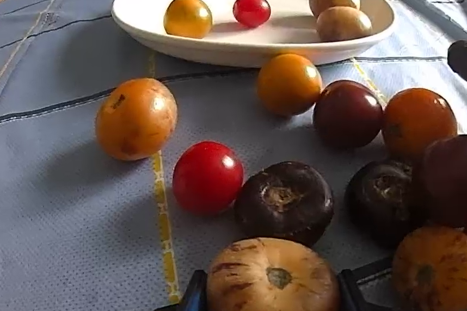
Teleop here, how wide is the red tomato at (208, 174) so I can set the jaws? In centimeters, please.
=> approx. 3.0 cm
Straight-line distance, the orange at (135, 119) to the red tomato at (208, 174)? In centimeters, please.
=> approx. 4.8 cm
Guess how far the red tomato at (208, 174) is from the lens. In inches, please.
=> approx. 5.5 in
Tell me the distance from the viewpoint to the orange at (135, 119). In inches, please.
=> approx. 5.8 in
